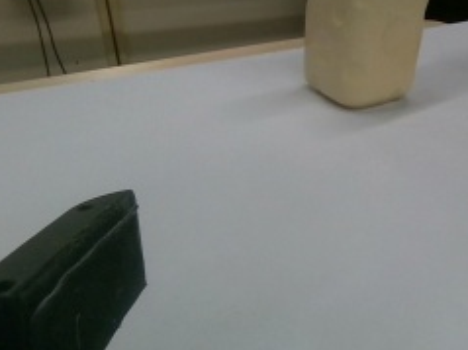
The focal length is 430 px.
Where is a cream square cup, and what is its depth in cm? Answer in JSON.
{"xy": [369, 0], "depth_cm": 31.3}
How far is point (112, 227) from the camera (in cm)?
8.0
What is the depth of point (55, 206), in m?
0.244
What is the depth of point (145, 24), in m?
1.434
